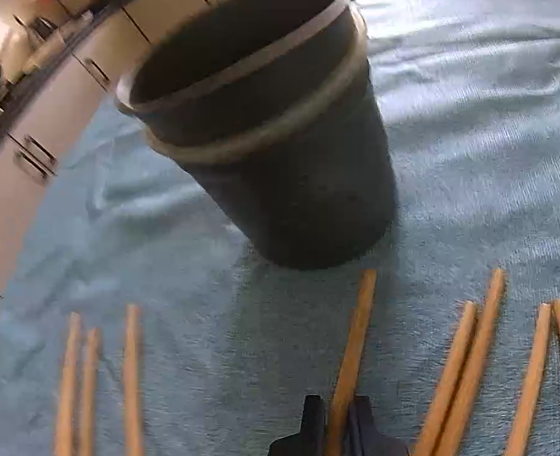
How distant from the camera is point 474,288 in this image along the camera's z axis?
127 mm

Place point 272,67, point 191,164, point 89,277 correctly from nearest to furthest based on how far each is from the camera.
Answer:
point 272,67, point 191,164, point 89,277

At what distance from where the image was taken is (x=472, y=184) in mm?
153

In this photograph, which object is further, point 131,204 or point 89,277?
point 131,204

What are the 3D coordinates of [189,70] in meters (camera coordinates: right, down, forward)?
(-0.037, -0.064, 0.138)

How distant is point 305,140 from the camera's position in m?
0.105

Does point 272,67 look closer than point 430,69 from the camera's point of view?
Yes

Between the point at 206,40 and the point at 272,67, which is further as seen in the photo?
the point at 206,40

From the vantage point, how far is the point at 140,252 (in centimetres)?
22.3

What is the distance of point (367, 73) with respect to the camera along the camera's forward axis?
11.1 cm

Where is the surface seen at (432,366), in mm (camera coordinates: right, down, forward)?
(54, 48, 117)

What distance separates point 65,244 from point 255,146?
25.3cm

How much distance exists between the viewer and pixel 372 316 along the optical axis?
0.138 meters

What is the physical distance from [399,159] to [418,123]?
2.9 cm

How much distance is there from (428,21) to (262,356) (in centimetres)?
27.4

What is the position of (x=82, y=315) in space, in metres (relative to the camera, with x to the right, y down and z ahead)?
(-0.133, 0.050, 0.220)

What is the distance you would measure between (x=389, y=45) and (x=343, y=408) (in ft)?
0.797

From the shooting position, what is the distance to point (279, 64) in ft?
0.282

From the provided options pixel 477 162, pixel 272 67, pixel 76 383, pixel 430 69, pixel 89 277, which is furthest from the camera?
pixel 89 277

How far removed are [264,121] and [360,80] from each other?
0.034 metres

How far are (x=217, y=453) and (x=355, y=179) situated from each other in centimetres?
12.0

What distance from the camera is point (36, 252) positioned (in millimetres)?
307

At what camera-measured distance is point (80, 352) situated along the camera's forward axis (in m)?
0.202
